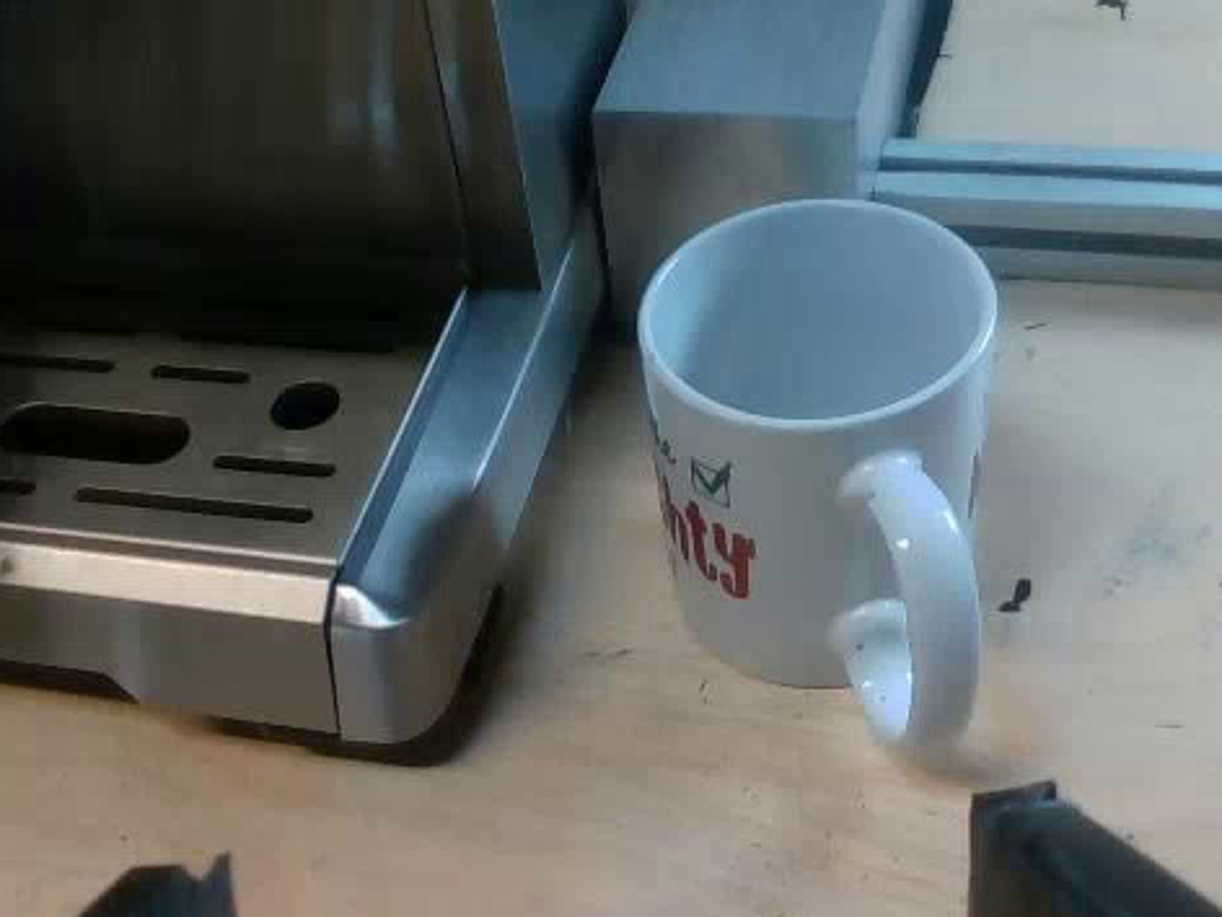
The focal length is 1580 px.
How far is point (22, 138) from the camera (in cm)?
45.7
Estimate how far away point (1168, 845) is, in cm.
36.5
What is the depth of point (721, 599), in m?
0.397
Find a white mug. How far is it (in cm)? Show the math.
Position in the image: (819, 332)
Edges: (801, 685), (823, 204)
Apparent size = √((823 − 801)² + (685 − 204)²) = 482 px
True size ≈ 12.0 cm
Distance = focal length × true size / apparent size = 1580 × 12.0 / 482 = 39.3 cm
